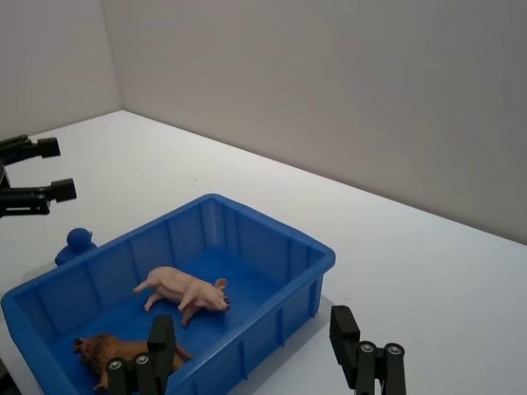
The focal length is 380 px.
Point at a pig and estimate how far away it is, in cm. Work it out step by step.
Location: (193, 295)
Opposite edges: (136, 287), (229, 307)
Apparent size = √((229 - 136)² + (307 - 287)²) = 95 px
Actual size ≈ 9.7 cm
Depth = focal length · actual size / apparent size = 380 · 9.7 / 95 = 38.8 cm
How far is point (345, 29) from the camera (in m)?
0.495
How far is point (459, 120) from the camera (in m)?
0.446
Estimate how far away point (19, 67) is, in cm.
78.2
